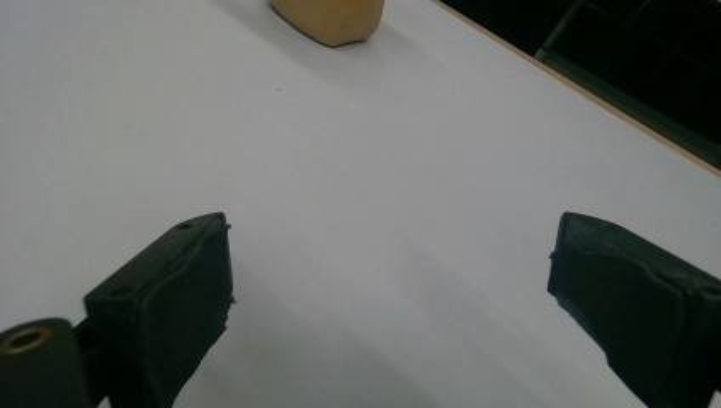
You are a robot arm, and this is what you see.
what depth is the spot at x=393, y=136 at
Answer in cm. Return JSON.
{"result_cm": 20.7}
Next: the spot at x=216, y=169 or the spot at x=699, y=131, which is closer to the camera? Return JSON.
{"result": "spot at x=216, y=169"}
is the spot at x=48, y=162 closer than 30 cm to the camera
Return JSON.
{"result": true}
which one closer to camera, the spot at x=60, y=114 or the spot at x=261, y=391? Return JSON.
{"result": "spot at x=261, y=391"}
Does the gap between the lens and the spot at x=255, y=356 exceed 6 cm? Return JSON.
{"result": true}
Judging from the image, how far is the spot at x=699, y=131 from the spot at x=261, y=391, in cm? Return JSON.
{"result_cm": 178.3}
